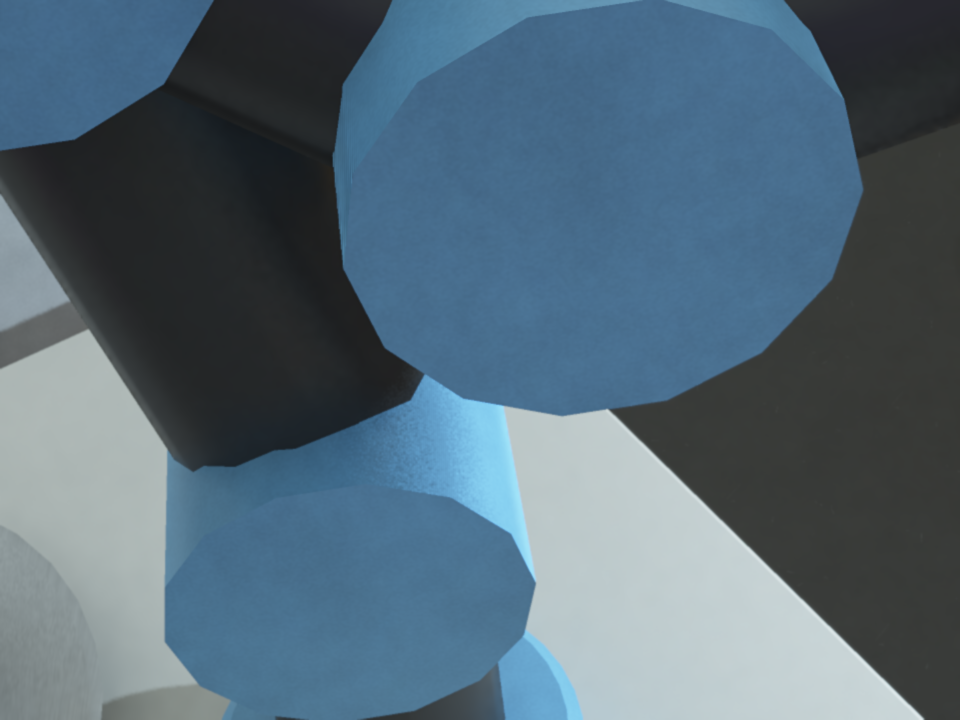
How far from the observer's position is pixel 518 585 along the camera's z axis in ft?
1.10

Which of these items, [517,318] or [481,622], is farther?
[481,622]

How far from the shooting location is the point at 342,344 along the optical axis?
311mm

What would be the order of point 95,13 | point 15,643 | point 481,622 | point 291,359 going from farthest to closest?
point 15,643 > point 481,622 > point 291,359 > point 95,13

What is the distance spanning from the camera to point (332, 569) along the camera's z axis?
32.5 cm

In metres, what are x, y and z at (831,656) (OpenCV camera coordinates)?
(0.102, 0.086, 0.485)

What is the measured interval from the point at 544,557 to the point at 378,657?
17.9 cm

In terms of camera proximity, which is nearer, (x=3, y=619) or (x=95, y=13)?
(x=95, y=13)

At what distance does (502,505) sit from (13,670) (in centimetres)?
22.5

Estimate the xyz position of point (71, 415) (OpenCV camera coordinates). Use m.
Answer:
(-0.143, 0.019, 0.585)

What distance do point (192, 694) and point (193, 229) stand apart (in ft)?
0.81

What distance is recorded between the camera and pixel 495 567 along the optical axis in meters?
0.33

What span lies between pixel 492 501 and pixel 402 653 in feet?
0.14

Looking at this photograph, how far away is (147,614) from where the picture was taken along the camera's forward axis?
518 mm

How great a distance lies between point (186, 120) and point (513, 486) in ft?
0.38

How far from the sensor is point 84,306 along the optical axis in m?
0.30

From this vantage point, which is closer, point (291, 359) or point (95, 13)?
point (95, 13)

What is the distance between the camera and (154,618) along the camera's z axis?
0.52 m

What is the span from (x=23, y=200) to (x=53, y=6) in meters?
0.05

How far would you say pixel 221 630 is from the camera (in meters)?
0.33

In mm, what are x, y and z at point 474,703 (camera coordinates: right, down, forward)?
(-1, 82, 400)

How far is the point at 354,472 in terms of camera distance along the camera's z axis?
312 mm

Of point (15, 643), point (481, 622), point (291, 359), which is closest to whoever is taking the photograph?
point (291, 359)
